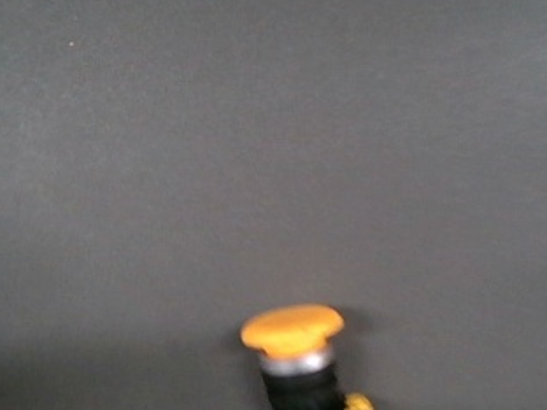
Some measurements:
Operator: How long is the yellow button seen at <290, 332> physically?
Robot: 1.5 inches
Operator: Estimate the distance between the camera and the yellow button seen at <290, 332>.
Robot: 10.2 inches
